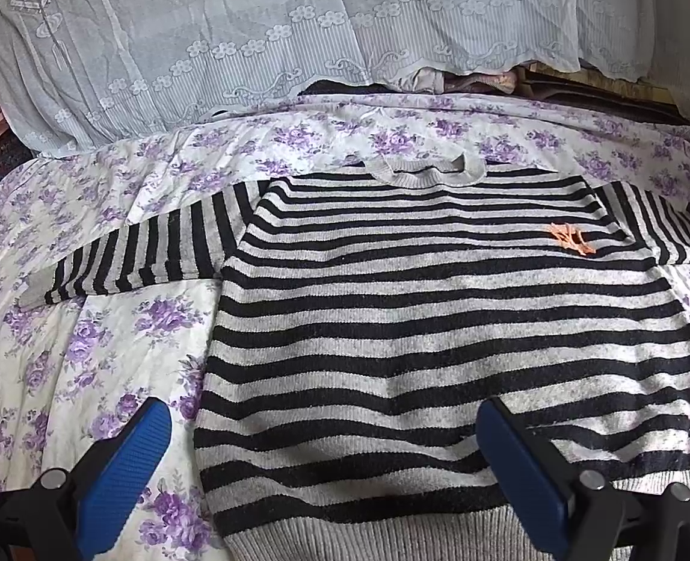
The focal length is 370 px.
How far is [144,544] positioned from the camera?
0.478 feet

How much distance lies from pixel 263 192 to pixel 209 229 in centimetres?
8.3

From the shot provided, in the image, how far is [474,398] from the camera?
204mm

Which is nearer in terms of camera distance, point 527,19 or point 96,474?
point 96,474

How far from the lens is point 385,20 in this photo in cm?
59.5

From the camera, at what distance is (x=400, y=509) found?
6.25 inches

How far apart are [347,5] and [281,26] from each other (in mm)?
140

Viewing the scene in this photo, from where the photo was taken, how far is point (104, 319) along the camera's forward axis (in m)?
0.277

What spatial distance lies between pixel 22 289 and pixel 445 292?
49.1cm

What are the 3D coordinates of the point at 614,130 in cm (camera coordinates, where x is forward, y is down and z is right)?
(47.9, -26.5, 47.2)

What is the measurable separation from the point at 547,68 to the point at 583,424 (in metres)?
0.717

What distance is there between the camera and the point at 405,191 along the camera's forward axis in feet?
1.368

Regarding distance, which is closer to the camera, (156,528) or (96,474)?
(96,474)

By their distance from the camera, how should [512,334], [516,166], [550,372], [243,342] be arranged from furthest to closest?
[516,166] → [243,342] → [512,334] → [550,372]

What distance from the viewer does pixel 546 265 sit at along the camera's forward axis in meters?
0.279

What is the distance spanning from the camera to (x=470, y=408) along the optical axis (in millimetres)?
200

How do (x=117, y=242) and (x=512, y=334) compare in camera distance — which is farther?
(x=117, y=242)

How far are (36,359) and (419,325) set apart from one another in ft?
1.112

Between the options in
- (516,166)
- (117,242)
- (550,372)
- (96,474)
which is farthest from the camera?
(516,166)

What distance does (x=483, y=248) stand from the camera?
31.2 centimetres

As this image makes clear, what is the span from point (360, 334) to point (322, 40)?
65.1cm

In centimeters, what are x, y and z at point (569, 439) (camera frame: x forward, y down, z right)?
(16.2, 8.4, 12.4)

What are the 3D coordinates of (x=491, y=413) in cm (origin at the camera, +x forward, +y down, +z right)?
(9.9, 3.9, 4.4)
